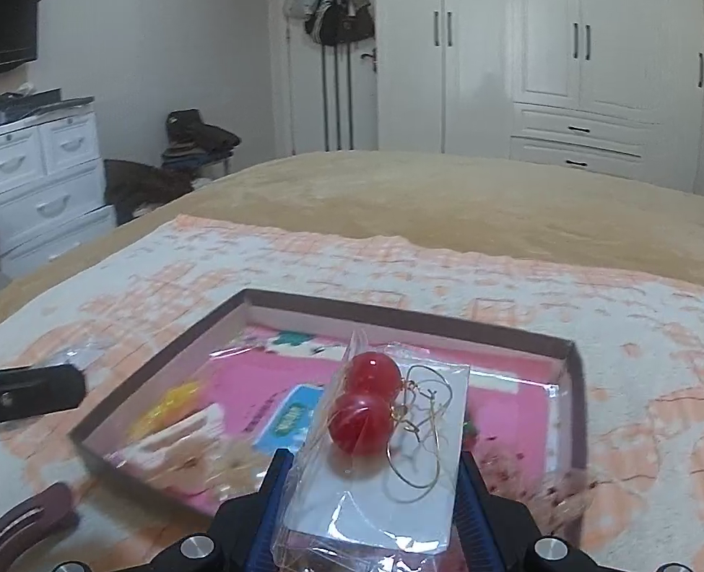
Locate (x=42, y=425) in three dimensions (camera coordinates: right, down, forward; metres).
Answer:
(-0.261, 0.104, 0.291)

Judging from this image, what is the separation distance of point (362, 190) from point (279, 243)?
1.349ft

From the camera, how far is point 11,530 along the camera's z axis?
17.4cm

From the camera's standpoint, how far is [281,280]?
0.52 m

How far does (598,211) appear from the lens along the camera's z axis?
0.88 m

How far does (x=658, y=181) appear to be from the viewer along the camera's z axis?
2.13 meters

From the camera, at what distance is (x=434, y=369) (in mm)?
133

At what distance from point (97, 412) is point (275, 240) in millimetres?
426

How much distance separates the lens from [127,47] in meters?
1.83

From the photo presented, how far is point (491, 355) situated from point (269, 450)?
18.8 centimetres

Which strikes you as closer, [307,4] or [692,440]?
[692,440]

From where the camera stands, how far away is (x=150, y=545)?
0.20 m

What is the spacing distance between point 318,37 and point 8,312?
3.08 m

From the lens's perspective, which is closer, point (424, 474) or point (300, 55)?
point (424, 474)

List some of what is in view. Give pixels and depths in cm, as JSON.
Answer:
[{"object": "maroon hair clip", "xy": [17, 536], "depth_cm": 17.3}, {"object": "red-bead earring bag", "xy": [378, 457], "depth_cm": 10.1}]

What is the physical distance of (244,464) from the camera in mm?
229

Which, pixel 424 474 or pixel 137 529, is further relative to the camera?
pixel 137 529

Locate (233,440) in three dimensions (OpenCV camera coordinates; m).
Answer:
(-0.072, 0.090, 0.247)
